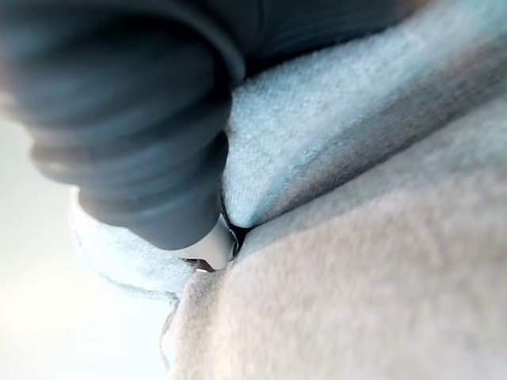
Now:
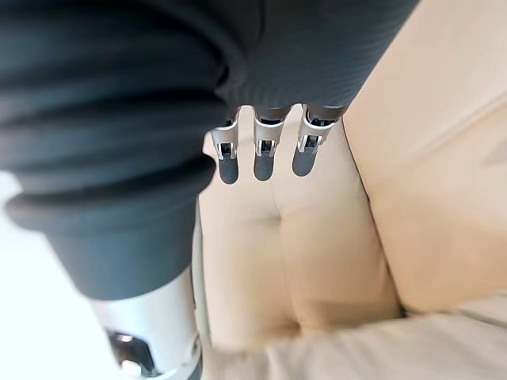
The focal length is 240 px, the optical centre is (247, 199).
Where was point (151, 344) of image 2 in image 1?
moved
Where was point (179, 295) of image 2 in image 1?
on the gripper
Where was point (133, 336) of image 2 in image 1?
moved
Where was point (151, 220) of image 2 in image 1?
on the gripper
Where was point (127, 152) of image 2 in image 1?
on the gripper
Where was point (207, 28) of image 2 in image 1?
on the gripper
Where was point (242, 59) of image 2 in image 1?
on the gripper
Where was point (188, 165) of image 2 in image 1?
on the gripper
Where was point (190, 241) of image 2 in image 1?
on the gripper
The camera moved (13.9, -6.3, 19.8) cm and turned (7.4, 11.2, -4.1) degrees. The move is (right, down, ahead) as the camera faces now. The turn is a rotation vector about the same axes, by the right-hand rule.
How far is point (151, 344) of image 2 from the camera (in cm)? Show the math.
Same point in image 1: it moved, so can't triangulate
Depth ≈ 7.6 cm
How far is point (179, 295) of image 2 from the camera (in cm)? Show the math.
Same point in image 1: it moves with the camera, so can't triangulate
Depth ≈ 7.9 cm
